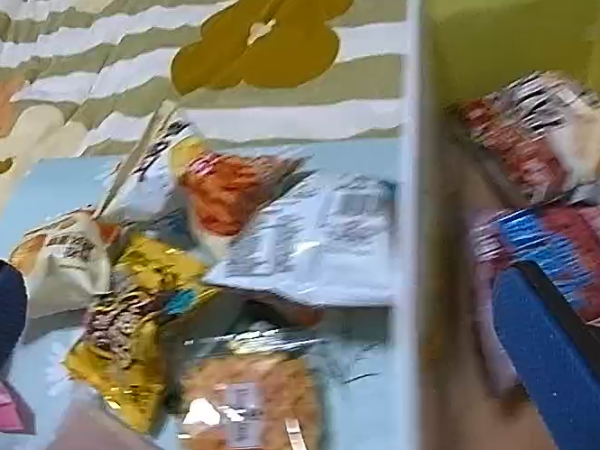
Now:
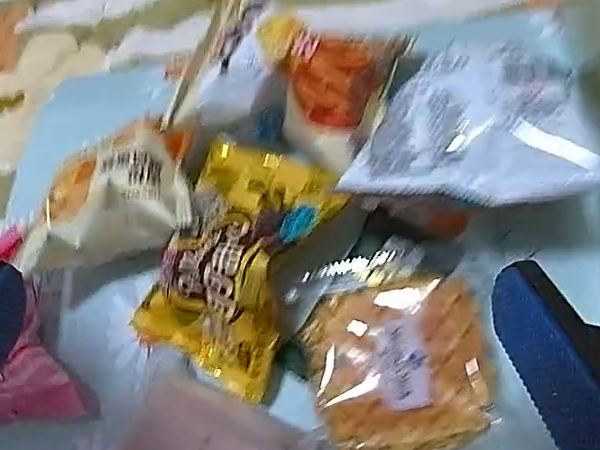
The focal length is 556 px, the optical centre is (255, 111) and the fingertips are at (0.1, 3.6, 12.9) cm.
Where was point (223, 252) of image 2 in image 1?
[124, 317]
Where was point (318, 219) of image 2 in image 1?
[197, 301]
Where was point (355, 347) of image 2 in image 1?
[210, 399]
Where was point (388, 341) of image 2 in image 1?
[235, 397]
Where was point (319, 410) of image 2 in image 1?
[181, 442]
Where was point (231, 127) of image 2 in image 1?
[149, 222]
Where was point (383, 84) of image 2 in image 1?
[269, 199]
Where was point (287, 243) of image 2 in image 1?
[170, 316]
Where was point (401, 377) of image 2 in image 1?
[241, 425]
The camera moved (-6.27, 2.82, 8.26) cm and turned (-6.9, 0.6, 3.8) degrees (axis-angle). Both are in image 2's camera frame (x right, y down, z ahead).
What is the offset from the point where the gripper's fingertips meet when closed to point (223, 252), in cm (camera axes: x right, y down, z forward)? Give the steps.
In image 1: (124, 317)
Lens distortion: too large to triangulate
Depth by eye ≈ 25.7 cm
Right of the camera ≈ -1.5 cm
Down from the camera ≈ 6.7 cm
From the fingertips = (right, down, depth) - fingertips = (-1.5, 6.7, 25.7) - (0.1, 3.6, 12.9) = (-1.6, 3.1, 12.8) cm
If I closed now, would that point be between the fingertips? no
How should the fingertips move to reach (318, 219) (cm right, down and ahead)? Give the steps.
In image 1: (197, 301)
Lens distortion: small
With the camera's turn undone = (197, 301) rotated by (6.9, -0.6, -3.8) degrees = (203, 232)
Disparity in x = 203 - 318 = -115 px
Pixels from centre = 203 - 255 = -52 px
Depth = (focal length · move right - pixels from centre · move ahead) / disparity = (556 · (-6.27) - (-52) · 8.26) / (-115) = (-3486.12 - (-429.52)) / (-115) = -3056.6 / (-115) = 26.6 cm
Right of the camera ≈ 3.1 cm
Down from the camera ≈ 5.3 cm
From the fingertips = (right, down, depth) - fingertips = (3.1, 5.3, 26.6) - (0.1, 3.6, 12.9) = (3.0, 1.7, 13.7) cm
If I closed now, would that point be between the fingertips? no
